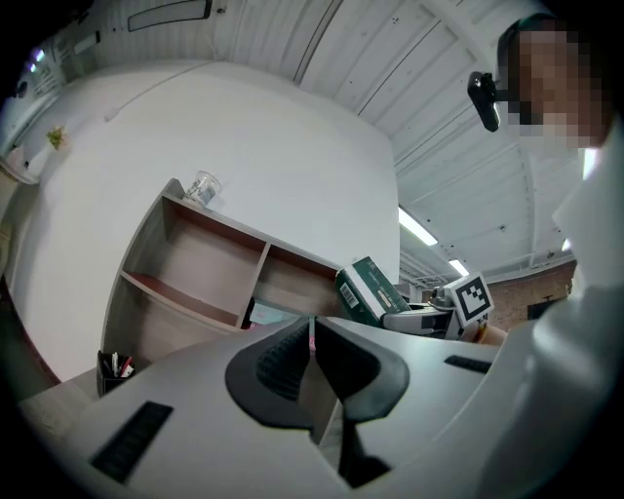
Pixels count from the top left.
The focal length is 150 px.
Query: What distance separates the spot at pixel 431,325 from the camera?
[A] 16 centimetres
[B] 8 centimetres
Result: A
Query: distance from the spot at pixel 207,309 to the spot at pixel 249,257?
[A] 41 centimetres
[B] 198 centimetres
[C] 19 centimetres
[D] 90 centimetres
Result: C
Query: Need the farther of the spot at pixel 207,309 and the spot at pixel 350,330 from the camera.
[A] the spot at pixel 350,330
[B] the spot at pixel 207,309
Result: B
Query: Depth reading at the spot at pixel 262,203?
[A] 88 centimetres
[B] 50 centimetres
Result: B
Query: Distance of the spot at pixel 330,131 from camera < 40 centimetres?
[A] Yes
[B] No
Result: B
